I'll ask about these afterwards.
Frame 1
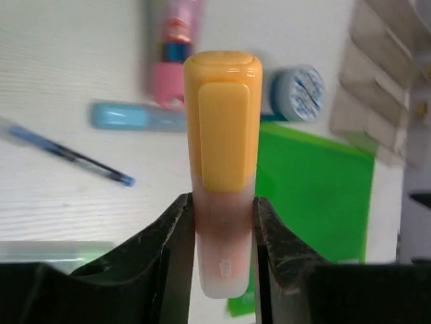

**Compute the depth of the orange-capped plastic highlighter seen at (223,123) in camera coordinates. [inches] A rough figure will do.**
4 inches

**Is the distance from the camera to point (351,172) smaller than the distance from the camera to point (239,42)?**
No

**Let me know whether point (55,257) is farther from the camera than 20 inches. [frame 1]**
No

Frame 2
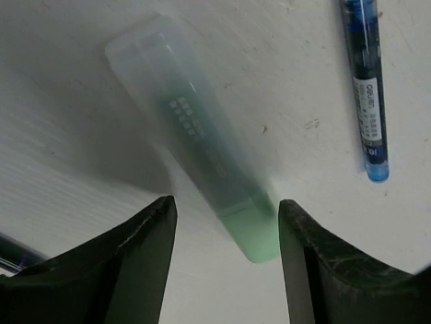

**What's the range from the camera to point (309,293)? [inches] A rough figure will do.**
3 inches

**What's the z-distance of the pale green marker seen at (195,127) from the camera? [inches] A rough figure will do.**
5 inches

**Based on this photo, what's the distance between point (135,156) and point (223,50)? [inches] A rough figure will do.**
2 inches

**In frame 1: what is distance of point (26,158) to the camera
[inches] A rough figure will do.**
12 inches

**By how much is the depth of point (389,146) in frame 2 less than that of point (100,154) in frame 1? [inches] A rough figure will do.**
7 inches

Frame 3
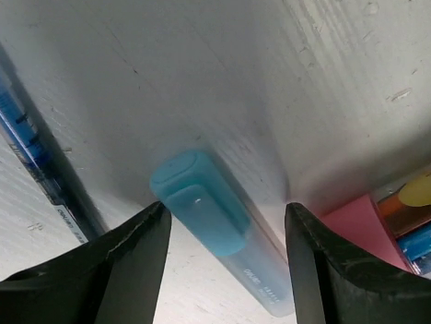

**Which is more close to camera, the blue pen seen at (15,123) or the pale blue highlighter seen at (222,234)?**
The blue pen

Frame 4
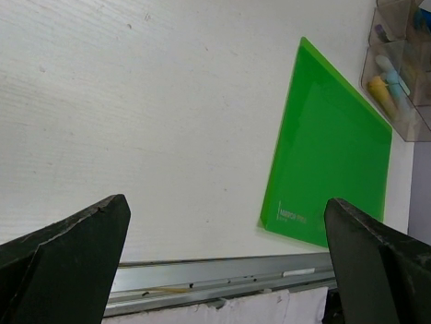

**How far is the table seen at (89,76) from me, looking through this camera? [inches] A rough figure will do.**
11 inches

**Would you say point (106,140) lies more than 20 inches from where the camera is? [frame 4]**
No

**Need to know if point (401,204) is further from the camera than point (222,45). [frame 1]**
Yes

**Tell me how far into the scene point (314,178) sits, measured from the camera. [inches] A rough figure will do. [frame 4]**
19 inches

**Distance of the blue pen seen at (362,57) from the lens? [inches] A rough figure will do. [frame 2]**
5 inches

